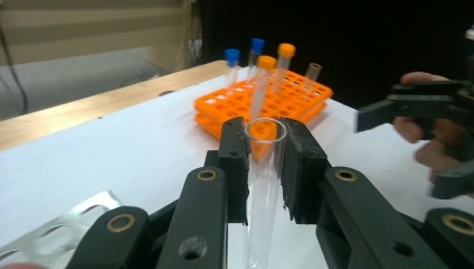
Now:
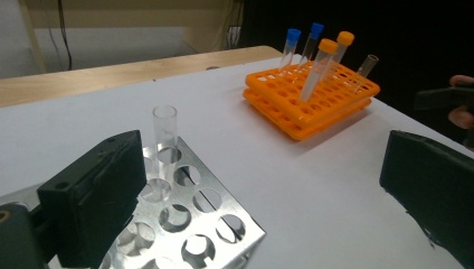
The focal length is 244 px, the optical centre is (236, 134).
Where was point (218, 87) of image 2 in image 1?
[170, 114]
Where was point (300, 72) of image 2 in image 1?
[250, 87]
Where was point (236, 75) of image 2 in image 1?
[189, 98]
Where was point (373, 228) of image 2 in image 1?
hidden
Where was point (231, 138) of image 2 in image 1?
[185, 168]
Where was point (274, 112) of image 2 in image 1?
hidden
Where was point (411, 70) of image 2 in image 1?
[366, 63]
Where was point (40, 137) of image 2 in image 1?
out of view
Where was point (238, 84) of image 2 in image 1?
[191, 107]
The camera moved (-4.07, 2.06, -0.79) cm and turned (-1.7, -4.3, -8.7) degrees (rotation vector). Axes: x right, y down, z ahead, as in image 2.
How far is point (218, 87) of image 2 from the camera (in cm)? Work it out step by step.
In image 1: (170, 114)
Lens distortion: small
Corrected for the turn = (170, 114) rotated by (1.7, 4.3, 8.7) degrees = (193, 99)
Disparity in x = 193 - 218 = -25 px
Pixels from centre = 193 - 236 = -43 px
Depth = (focal length * move right - pixels from centre * move ahead) / disparity = (244 * (-4.07) - (-43) * (-0.79)) / (-25) = (-993.08 - 33.97) / (-25) = -1027.05 / (-25) = 41.1 cm
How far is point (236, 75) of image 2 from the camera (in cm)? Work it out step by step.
In image 1: (189, 98)
Lens distortion: small
Corrected for the turn = (189, 98) rotated by (1.7, 4.3, 8.7) degrees = (214, 86)
Disparity in x = 214 - 236 = -22 px
Pixels from centre = 214 - 236 = -22 px
Depth = (focal length * move right - pixels from centre * move ahead) / disparity = (244 * (-4.07) - (-22) * (-0.79)) / (-22) = (-993.08 - 17.38) / (-22) = -1010.46 / (-22) = 45.9 cm
